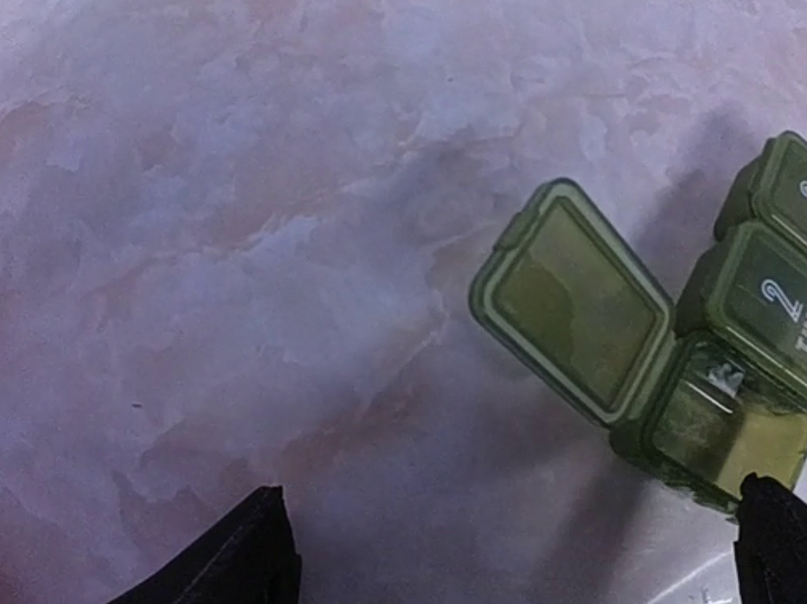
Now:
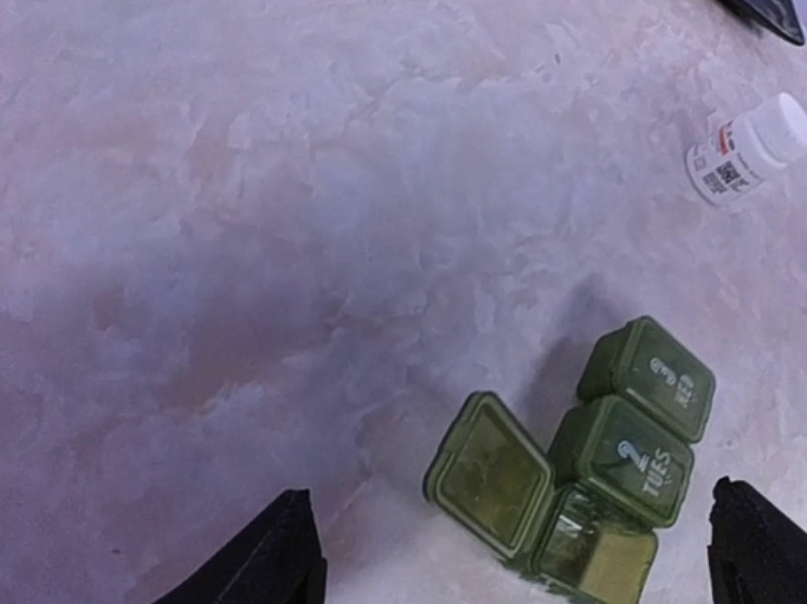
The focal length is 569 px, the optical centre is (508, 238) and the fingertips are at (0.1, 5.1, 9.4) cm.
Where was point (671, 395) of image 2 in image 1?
out of view
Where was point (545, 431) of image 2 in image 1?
[674, 279]
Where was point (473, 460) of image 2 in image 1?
[545, 267]
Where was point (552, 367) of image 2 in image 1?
[681, 203]
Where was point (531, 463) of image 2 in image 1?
[639, 294]
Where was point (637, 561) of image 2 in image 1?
[789, 449]
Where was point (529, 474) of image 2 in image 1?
[638, 310]
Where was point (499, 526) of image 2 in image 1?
[590, 374]
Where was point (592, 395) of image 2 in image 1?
[730, 232]
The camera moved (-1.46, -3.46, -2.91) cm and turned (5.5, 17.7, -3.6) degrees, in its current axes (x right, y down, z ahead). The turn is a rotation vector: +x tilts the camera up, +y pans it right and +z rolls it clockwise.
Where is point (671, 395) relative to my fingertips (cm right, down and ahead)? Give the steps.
In image 1: out of view, so can't triangulate
Depth: about 16.6 cm
Right of the camera: about 5.0 cm
Down from the camera: about 4.9 cm
From the fingertips = (right, down, depth) - fingertips = (5.0, 4.9, 16.6) - (0.1, 5.1, 9.4) = (4.9, -0.2, 7.2) cm
If I closed now, would that point be between the fingertips? no
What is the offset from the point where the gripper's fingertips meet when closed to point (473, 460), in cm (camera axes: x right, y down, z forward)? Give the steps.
In image 1: (545, 267)
Lens distortion: too large to triangulate
Depth: about 11.7 cm
Right of the camera: about -0.8 cm
Down from the camera: about 4.8 cm
From the fingertips = (right, down, depth) - fingertips = (-0.8, 4.8, 11.7) - (0.1, 5.1, 9.4) = (-0.9, -0.3, 2.3) cm
If I closed now, would that point be between the fingertips? no
